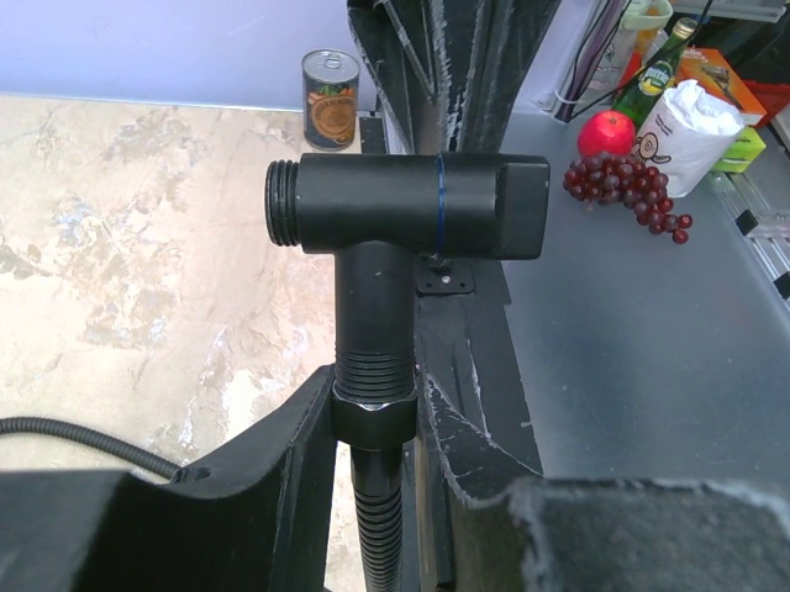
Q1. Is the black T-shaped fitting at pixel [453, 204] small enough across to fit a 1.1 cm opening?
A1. no

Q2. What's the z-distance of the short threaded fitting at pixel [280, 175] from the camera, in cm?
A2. Maybe 10.7 cm.

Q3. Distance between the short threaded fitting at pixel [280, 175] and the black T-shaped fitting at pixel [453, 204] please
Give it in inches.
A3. I'd say 1.5 in.

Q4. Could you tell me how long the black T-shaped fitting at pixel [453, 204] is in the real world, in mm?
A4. Roughly 64 mm.

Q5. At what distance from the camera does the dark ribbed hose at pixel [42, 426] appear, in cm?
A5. I'd say 41.9 cm.

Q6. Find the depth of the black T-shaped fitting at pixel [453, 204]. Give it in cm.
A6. Depth: 10.8 cm.

